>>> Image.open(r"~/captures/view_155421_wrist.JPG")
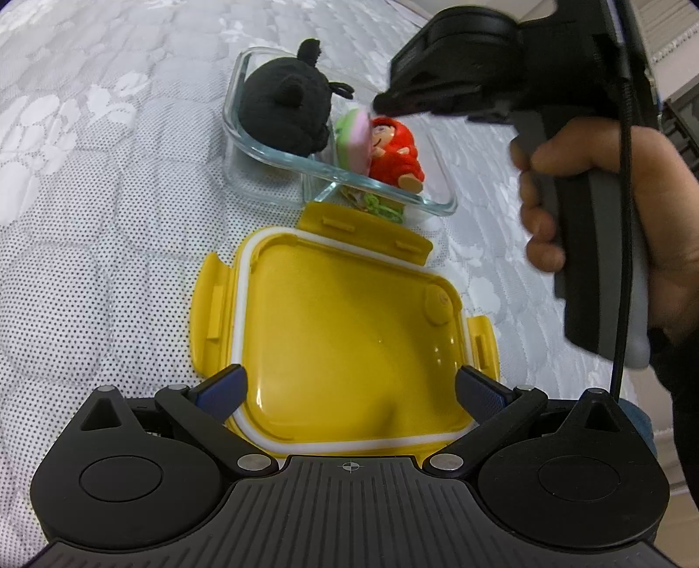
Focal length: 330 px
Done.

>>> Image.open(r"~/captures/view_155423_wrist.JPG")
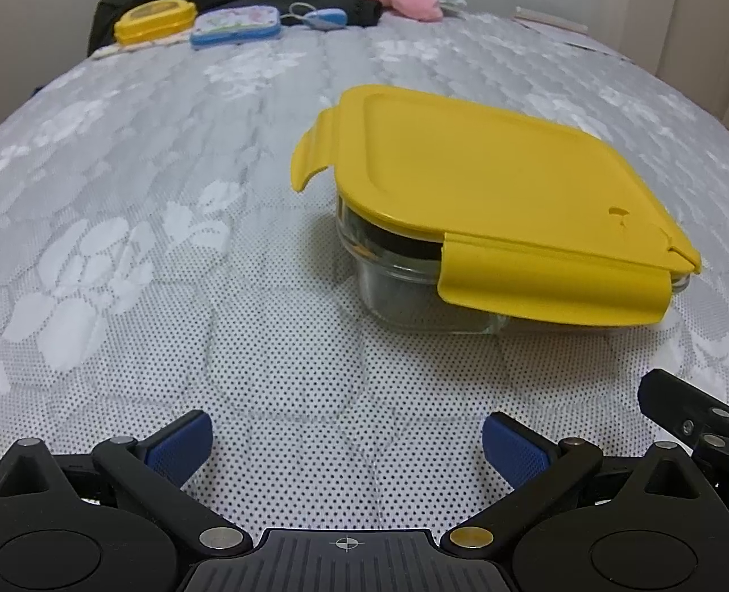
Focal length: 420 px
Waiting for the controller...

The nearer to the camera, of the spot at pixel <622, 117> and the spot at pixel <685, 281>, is the spot at pixel <685, 281>.
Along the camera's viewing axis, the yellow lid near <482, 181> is 0.183 m out.
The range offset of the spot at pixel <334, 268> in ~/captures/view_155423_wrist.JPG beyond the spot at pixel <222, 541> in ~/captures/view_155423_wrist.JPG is 0.177 m.
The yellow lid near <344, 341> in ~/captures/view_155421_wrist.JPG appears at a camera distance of 0.201 m.
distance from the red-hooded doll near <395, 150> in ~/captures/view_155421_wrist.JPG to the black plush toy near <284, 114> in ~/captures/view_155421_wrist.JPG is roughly 0.102 m
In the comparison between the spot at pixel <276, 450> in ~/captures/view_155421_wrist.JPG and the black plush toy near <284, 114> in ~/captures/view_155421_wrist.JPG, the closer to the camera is the spot at pixel <276, 450> in ~/captures/view_155421_wrist.JPG.
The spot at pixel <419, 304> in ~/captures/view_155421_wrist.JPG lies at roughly 0.247 m from the camera.
